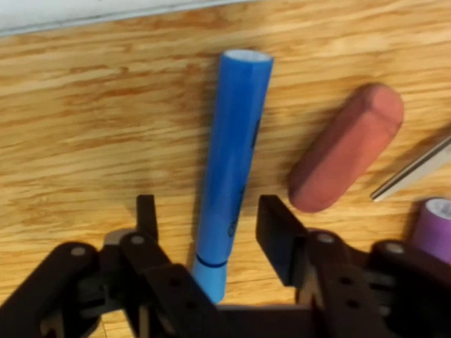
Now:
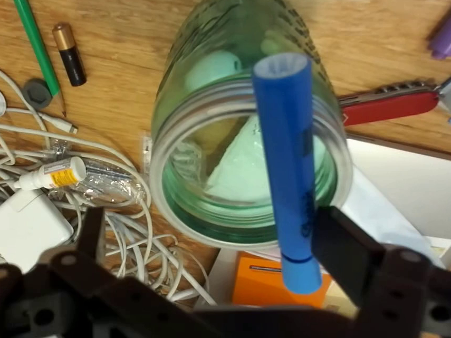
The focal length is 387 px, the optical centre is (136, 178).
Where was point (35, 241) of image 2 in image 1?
out of view
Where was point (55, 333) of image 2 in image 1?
on the gripper
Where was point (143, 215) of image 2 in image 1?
out of view
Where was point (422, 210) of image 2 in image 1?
out of view
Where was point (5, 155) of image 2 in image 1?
out of view
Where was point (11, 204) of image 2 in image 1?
out of view
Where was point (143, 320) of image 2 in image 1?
on the gripper
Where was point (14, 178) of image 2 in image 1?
out of view
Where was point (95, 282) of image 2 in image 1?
on the gripper
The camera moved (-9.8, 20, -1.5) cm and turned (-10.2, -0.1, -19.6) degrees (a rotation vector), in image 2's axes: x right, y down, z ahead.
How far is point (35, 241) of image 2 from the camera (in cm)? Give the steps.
Match in image 1: out of view, so can't triangulate
Estimated depth ≈ 40.5 cm
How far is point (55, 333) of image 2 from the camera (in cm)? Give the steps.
Match in image 1: it moves with the camera, so can't triangulate
Estimated depth ≈ 11.7 cm
